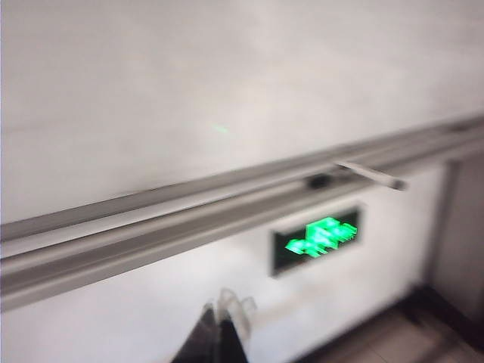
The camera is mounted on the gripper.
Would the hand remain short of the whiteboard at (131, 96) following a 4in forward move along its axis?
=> Yes
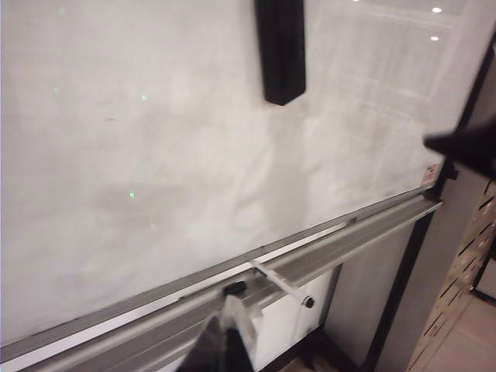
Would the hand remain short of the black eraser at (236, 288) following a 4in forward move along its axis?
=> Yes
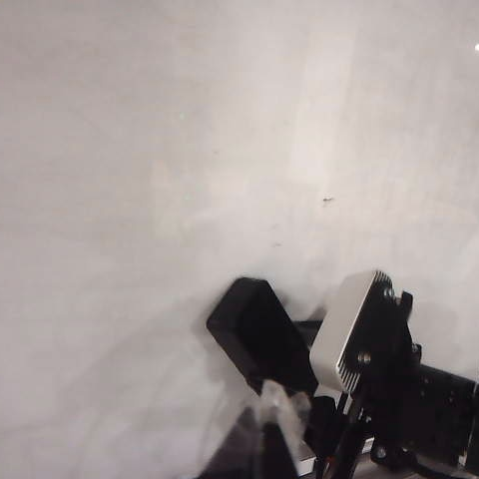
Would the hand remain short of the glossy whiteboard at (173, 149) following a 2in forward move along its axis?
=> Yes
